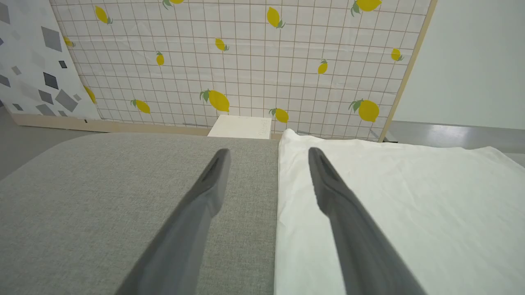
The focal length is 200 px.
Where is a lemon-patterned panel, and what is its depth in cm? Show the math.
Location: (246, 61)
Endpoints: (77, 70), (406, 70)
Apparent span = 406 - 77 = 329 px
True span ≈ 127.8 cm
Depth = focal length × true span / apparent span = 200 × 127.8 / 329 = 77.7 cm
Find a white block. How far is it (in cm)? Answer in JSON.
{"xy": [240, 125], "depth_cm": 80.1}
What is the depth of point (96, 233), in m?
0.186
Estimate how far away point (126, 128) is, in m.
0.966
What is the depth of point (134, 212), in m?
0.206
